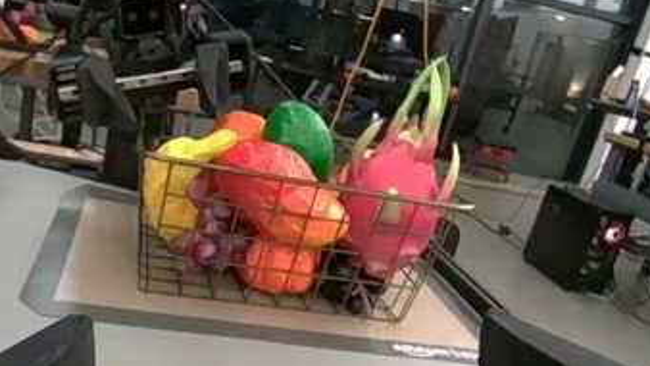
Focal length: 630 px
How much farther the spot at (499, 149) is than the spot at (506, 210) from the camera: 0.89 m.
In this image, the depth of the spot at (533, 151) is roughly 5.54 m.
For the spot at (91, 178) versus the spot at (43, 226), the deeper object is the spot at (91, 178).
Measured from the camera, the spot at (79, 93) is 0.52 m away.
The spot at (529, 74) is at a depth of 5.38 m.
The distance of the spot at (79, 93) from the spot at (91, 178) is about 0.22 m.
